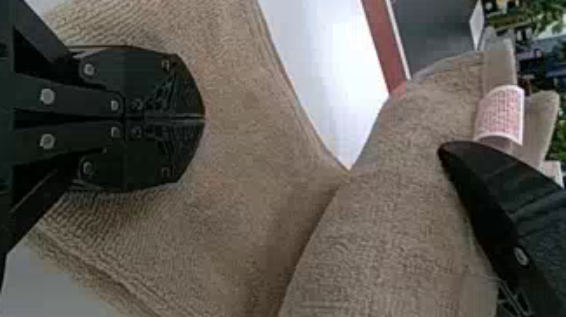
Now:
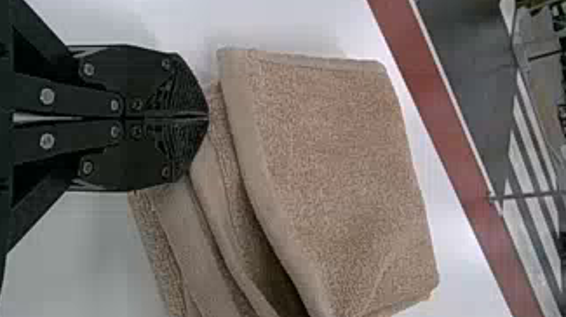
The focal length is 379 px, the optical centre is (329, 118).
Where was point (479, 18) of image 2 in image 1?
[449, 31]
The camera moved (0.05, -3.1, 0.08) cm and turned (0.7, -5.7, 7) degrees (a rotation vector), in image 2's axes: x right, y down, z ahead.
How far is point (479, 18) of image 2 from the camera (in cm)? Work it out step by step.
Same point in image 1: (449, 31)
Lens distortion: small
Corrected for the turn = (449, 31) rotated by (-0.7, 5.7, -7) degrees = (480, 16)
Shift in y = 16 - 18 = -2 px, too small to triangulate
Depth ~ 412.5 cm
